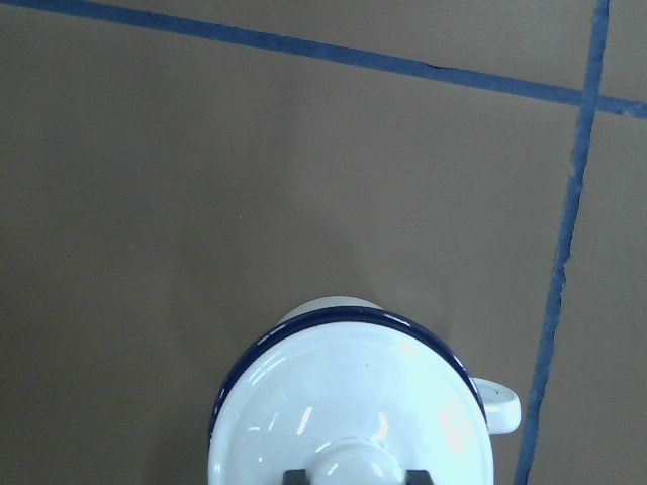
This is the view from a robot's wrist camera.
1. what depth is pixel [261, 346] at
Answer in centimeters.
18.7
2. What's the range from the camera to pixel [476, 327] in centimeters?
28.8
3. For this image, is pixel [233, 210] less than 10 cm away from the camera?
no
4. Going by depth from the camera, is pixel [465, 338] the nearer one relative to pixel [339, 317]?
no
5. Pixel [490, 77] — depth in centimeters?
28.6
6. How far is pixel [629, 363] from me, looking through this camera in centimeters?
29.0
